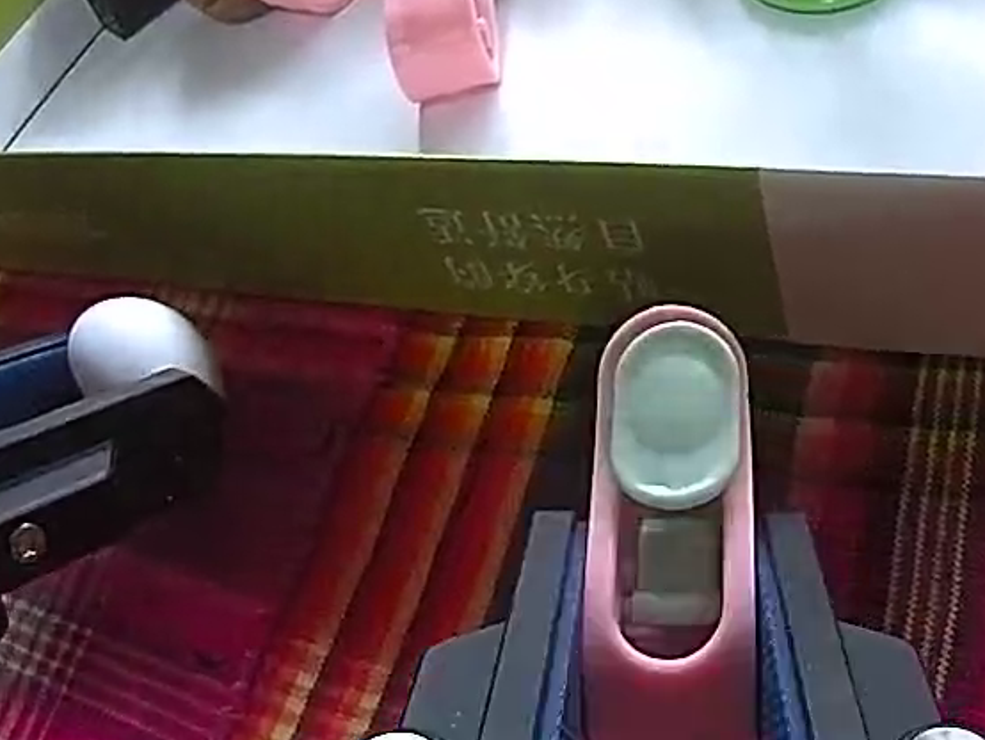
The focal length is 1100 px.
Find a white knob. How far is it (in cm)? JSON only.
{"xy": [125, 337], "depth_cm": 14.3}
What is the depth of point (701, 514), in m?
0.113
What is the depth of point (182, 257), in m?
0.181
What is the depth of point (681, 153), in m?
0.188
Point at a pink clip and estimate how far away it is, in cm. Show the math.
Position in the image: (687, 707)
Edge pixels: (587, 530), (754, 530)
Apparent size = 754 - 587 = 167 px
True size: about 1.7 cm
Distance from the camera = focal length * true size / apparent size = 1100 * 1.7 / 167 = 11.2 cm
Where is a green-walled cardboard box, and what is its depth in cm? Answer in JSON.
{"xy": [856, 176], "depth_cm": 12.7}
